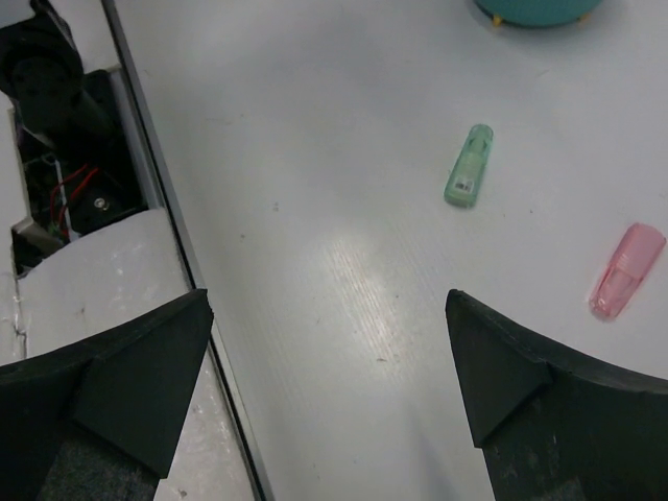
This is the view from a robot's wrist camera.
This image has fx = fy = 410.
### Need the left-right offset of the pink pen @ (641,245) wrt the fingertips.
Something like 238 mm right.

### Estimate how far the green pen @ (464,180) sits to the left or right of the gripper tips.
Looks like 110 mm right.

### Would the gripper have to move left or right to meet the round teal organizer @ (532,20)?
For the round teal organizer, it's right.

### if the hand moves 300 mm straight ahead, does it still fall short of the pink pen @ (641,245)
no

### How far does the hand have to reach forward to get level with the round teal organizer?
Approx. 356 mm.

